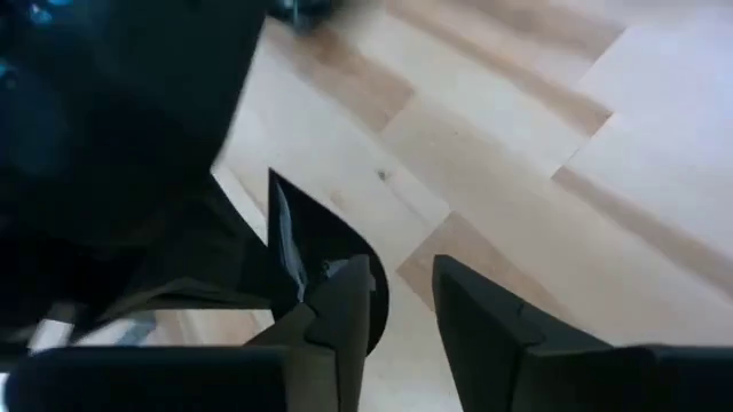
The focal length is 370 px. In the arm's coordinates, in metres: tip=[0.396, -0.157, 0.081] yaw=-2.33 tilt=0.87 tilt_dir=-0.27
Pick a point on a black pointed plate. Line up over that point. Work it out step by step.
Black pointed plate: at (309, 247)
Where the gripper would land: (478, 308)
Gap right in the image ≈ -0.059 m
Gap up in the image ≈ 0.025 m
Image right, in the arm's axes = (cos(yaw), sin(yaw)) = (cos(-2.33), sin(-2.33)) = (-0.688, -0.725)
Image up, in the arm's axes = (-sin(yaw), cos(yaw)) = (0.725, -0.688)
Move = gap right * image right + gap up * image up = -0.059 * (-0.688, -0.725) + 0.025 * (0.725, -0.688) = (0.059, 0.026) m
New position = tip + move = (0.396, -0.157) + (0.059, 0.026) = (0.455, -0.131) m
Distance to move = sqrt(0.059^2 + 0.026^2) = 0.064 m
Lined up to begin with (within 0.02 m)? 0.064 >= 0.02, so no
